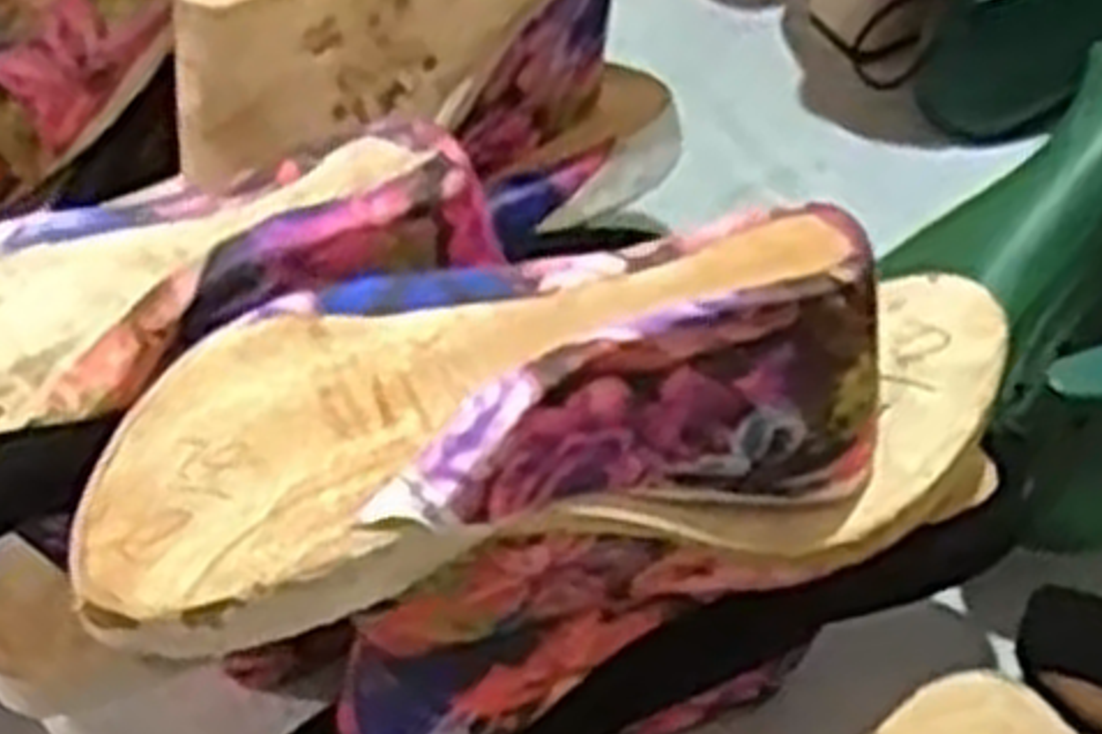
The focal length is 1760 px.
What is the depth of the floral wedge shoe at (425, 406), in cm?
46.8
